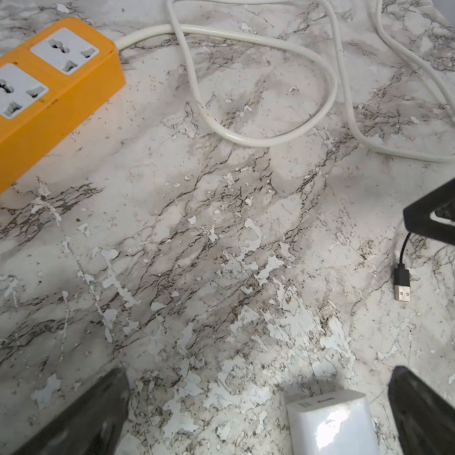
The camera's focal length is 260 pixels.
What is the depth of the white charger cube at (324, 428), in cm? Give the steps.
Physical size ~ 5.3 cm
Edges: (290, 434), (372, 422)
Apparent size = sqrt((372 - 290)**2 + (434 - 422)**2) = 83 px
Distance from the camera = focal length * physical size / apparent size = 260 * 5.3 / 83 = 16.6 cm
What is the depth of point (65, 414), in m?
0.07
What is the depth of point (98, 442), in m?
0.08
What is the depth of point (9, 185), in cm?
18.5
